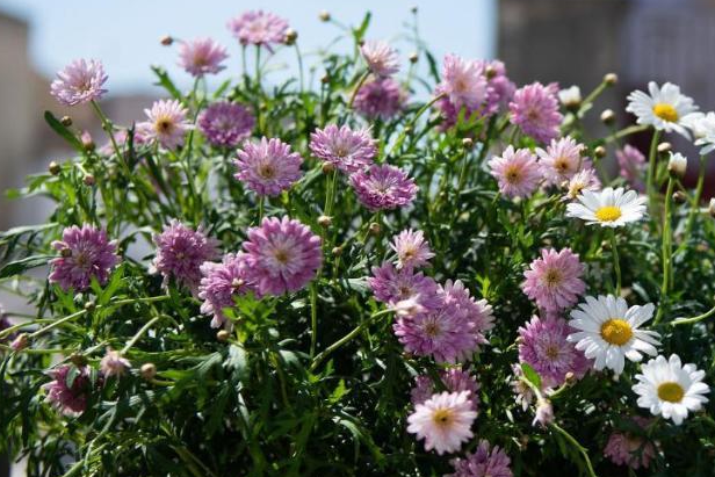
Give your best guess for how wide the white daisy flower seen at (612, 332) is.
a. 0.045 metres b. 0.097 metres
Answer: a
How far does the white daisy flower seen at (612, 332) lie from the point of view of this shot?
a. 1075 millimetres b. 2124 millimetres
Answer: a
